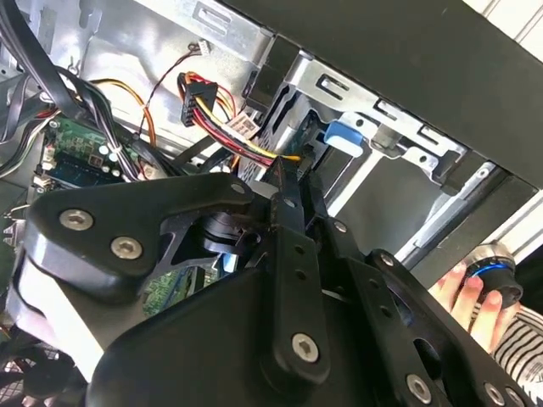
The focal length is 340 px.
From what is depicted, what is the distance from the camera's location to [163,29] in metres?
0.258

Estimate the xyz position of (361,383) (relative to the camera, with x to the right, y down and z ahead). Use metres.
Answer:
(0.019, 0.038, 0.069)

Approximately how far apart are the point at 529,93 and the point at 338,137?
0.228 ft

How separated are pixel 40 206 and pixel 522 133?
0.160 m

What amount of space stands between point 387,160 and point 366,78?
137 millimetres

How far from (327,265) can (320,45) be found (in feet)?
0.237

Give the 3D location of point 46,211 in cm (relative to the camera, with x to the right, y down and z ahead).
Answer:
(-4.6, 0.2, 6.8)

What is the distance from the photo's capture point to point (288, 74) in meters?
0.119

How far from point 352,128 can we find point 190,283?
0.250 meters

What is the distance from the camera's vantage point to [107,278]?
0.211 ft

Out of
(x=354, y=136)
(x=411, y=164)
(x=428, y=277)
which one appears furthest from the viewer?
(x=411, y=164)

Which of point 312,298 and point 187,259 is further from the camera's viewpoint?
point 187,259

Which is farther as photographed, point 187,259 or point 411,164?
point 411,164

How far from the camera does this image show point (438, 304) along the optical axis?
10.5 centimetres

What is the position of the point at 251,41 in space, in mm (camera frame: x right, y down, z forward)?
(-6, -53, 112)

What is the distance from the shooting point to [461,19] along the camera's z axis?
4.18 inches

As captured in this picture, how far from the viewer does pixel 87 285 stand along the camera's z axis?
6.6cm

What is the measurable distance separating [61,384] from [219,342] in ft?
1.166

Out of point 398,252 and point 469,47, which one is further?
point 398,252

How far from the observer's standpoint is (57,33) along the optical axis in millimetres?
203

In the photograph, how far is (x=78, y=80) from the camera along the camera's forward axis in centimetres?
19.3

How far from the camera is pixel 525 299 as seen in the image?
2.210 feet

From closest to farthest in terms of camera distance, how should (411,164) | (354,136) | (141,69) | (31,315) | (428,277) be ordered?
(31,315), (354,136), (428,277), (411,164), (141,69)
